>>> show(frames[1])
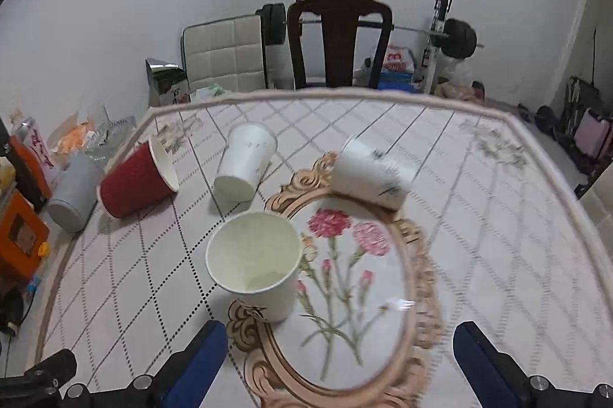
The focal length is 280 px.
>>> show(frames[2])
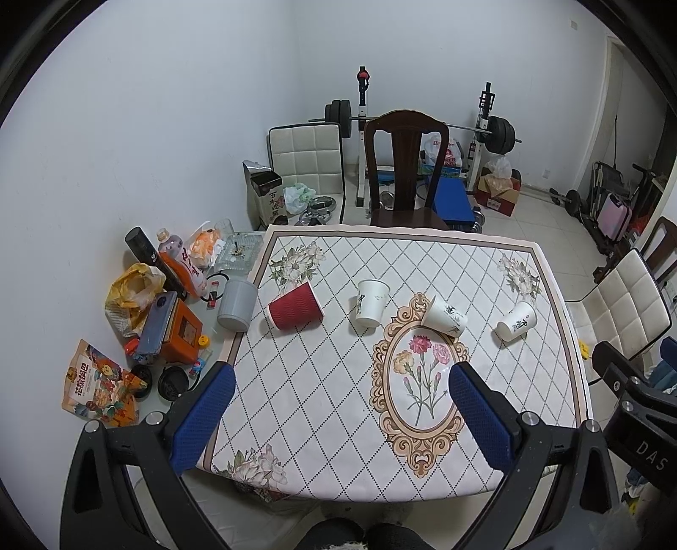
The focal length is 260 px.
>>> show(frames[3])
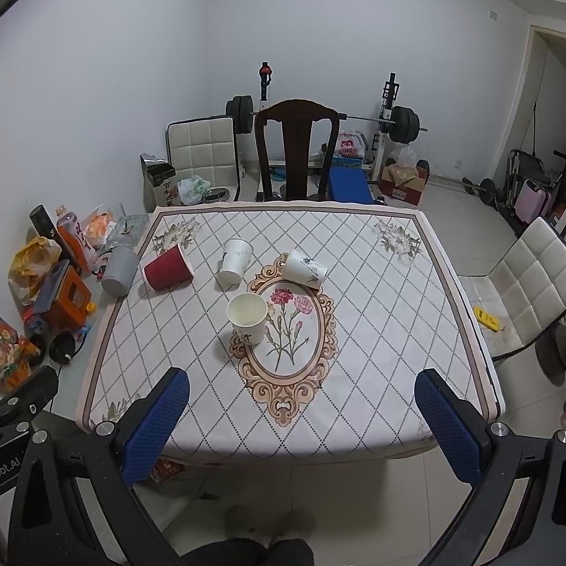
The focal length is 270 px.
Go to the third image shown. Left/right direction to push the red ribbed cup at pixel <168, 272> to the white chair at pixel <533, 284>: right.
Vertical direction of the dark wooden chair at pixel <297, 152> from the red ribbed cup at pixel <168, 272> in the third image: up
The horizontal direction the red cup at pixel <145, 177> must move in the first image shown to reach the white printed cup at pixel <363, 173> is right.
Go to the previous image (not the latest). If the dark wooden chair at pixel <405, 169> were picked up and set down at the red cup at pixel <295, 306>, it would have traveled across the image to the left.
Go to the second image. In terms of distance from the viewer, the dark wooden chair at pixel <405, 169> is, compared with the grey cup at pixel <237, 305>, farther.
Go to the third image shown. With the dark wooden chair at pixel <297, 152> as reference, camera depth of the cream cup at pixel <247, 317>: closer.
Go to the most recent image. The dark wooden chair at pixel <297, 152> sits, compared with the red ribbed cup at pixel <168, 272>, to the right in the photo.
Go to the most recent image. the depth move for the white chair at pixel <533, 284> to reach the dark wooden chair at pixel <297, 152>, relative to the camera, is farther
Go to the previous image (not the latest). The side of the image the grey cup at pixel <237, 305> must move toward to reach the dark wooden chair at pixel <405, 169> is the right.
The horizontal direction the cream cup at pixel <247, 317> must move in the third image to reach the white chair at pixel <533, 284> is right.
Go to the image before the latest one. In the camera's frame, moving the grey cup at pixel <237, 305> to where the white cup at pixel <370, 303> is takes 0.294 m to the right, 0.007 m up and 0.004 m back.
